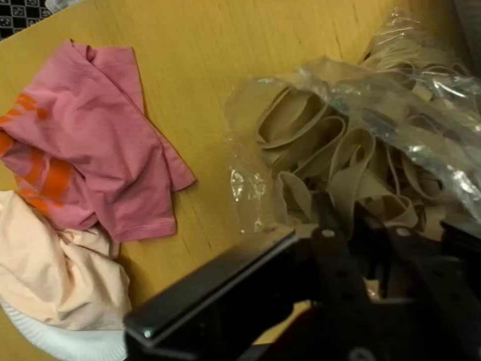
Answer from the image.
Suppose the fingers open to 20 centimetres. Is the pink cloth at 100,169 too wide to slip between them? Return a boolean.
False
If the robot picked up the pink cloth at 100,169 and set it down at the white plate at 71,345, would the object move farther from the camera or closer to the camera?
Farther
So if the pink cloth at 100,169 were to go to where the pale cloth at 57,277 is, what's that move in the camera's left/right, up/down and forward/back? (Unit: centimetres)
Left by 7.0 centimetres, down by 12.0 centimetres, forward by 4.6 centimetres
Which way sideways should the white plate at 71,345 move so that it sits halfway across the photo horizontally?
Right
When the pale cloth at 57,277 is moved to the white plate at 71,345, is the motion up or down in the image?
Down
